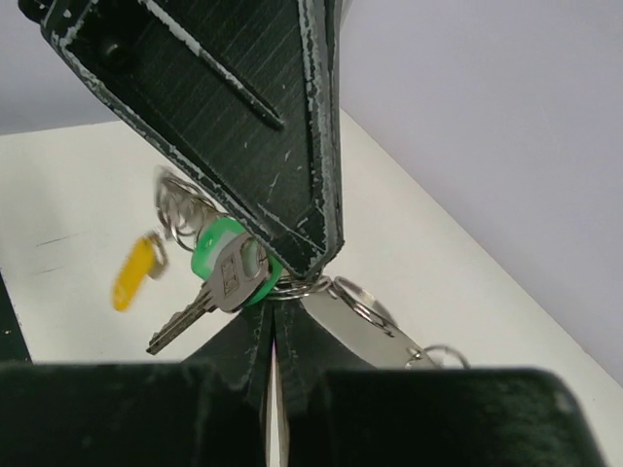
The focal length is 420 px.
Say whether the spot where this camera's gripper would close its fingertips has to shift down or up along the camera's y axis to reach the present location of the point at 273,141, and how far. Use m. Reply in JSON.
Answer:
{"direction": "up", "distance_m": 0.041}

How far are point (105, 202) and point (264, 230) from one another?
524 mm

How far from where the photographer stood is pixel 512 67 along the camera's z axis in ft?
2.186

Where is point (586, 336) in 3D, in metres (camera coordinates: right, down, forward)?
(0.432, 0.162, 0.694)

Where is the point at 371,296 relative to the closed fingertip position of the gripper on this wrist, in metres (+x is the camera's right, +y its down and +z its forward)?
(0.098, 0.071, 0.463)

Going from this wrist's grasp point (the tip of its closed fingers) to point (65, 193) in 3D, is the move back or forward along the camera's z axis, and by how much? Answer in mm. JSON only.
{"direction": "forward", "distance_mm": 387}

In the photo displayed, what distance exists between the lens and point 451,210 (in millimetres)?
811

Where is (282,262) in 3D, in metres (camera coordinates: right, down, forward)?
(-0.007, 0.007, 0.103)

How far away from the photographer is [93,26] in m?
0.093

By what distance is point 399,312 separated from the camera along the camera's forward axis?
60.8 centimetres

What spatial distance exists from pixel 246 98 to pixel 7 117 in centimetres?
69.0

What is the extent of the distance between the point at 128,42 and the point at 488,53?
2.325 ft

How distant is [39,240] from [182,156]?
48.4 centimetres

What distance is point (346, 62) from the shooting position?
89.5 centimetres

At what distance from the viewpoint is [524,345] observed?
2.142ft

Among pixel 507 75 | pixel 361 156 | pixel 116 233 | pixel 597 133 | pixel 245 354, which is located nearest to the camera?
pixel 245 354

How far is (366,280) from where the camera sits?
2.053 ft

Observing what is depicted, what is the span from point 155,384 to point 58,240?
54.7cm

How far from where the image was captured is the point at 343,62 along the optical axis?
35.47 inches

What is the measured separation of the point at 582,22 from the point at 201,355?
70.6 centimetres

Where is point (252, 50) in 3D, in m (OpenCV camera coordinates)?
(-0.014, -0.043, 0.097)

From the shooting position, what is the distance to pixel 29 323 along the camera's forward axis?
419 mm

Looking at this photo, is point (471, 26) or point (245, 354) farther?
point (471, 26)

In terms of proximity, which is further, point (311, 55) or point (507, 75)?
point (507, 75)

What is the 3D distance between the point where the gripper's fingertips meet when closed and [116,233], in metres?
0.446

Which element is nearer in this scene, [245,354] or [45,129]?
[245,354]

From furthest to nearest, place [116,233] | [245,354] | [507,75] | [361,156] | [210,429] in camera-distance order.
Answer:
[361,156]
[507,75]
[116,233]
[245,354]
[210,429]
